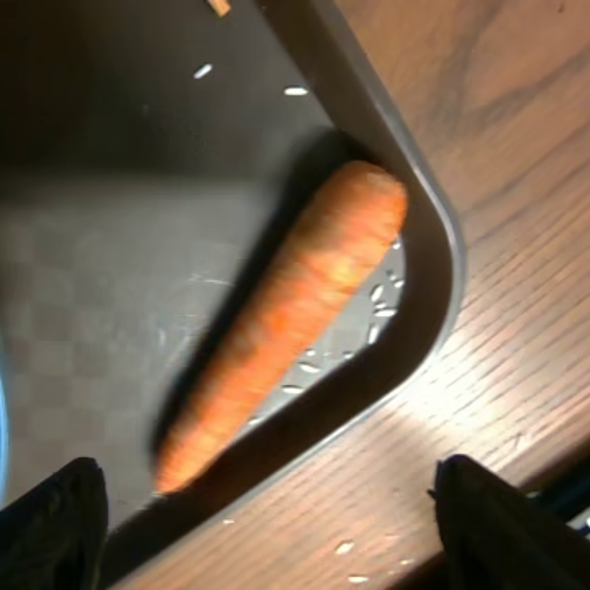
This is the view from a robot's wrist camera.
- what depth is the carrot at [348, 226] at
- Approximately 0.157 m
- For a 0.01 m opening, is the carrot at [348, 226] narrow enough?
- No
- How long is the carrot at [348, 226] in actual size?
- Approximately 0.134 m
